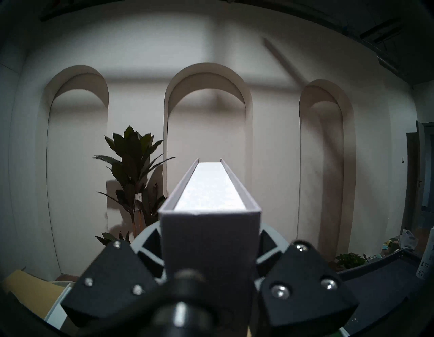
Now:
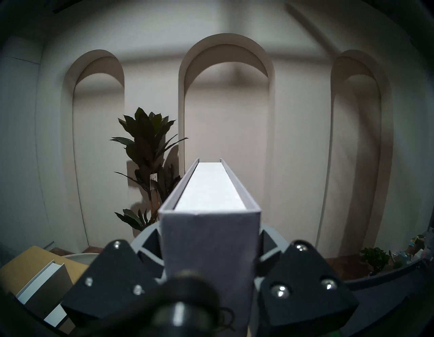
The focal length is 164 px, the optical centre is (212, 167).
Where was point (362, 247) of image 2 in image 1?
[336, 253]
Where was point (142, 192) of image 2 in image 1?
[124, 213]
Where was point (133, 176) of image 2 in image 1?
[115, 196]
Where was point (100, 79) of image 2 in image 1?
[80, 95]
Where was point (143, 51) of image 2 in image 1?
[130, 72]
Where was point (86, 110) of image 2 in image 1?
[62, 126]
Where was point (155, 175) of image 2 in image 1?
[140, 194]
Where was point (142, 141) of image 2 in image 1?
[130, 160]
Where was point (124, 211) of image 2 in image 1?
[103, 234]
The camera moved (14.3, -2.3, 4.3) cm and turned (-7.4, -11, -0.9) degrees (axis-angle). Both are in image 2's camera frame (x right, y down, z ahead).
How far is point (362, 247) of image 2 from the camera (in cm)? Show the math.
Same point in image 1: (336, 253)
Lens distortion: too large to triangulate
Depth ≈ 160.4 cm
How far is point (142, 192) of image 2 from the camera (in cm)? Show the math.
Same point in image 1: (124, 213)
Lens distortion: too large to triangulate
Depth ≈ 148.0 cm
